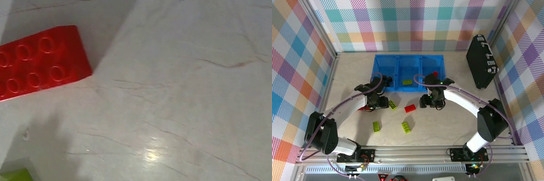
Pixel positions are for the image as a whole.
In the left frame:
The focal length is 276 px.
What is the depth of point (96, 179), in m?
0.201
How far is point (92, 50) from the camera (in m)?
0.168
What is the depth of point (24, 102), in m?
0.193
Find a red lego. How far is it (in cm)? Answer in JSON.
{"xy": [33, 62], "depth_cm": 15.8}
